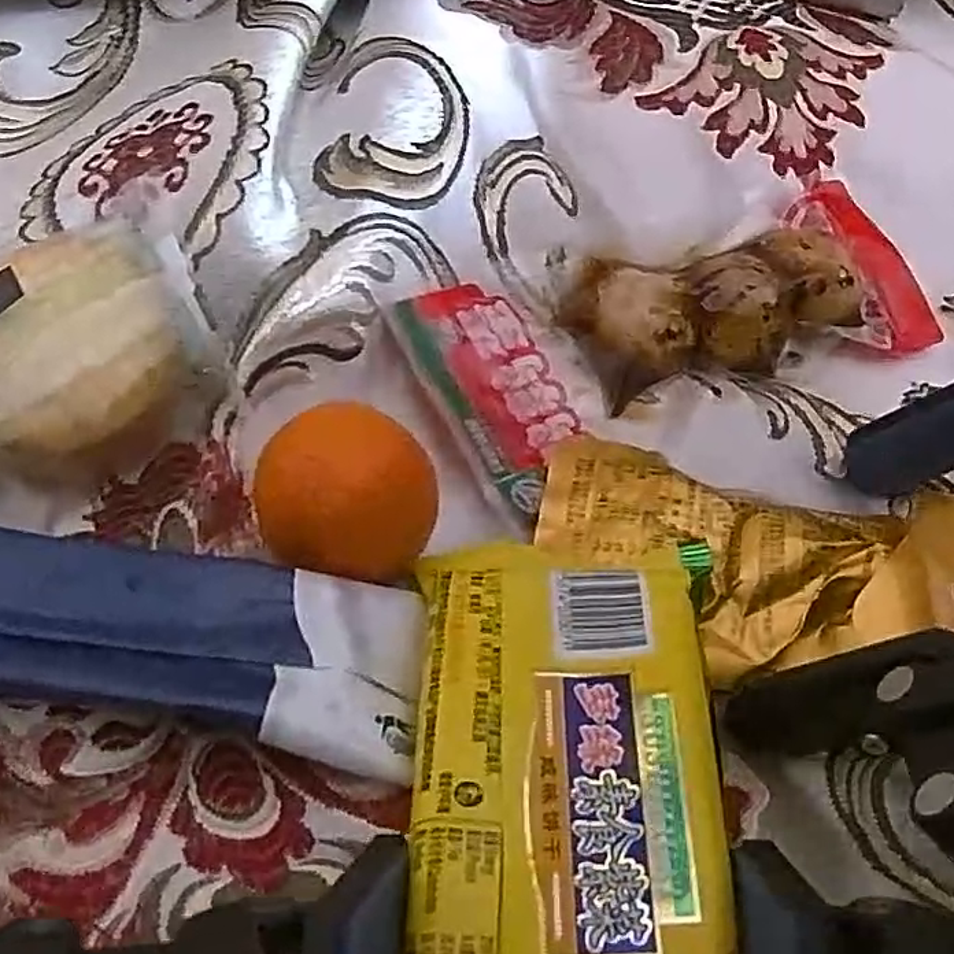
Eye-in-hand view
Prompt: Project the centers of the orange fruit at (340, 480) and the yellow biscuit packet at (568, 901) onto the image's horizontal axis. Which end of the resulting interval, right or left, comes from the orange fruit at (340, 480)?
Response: Left

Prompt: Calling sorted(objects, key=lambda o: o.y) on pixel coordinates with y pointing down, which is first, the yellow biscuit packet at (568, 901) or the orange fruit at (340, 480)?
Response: The orange fruit

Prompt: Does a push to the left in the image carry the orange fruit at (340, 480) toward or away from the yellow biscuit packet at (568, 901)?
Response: Away from

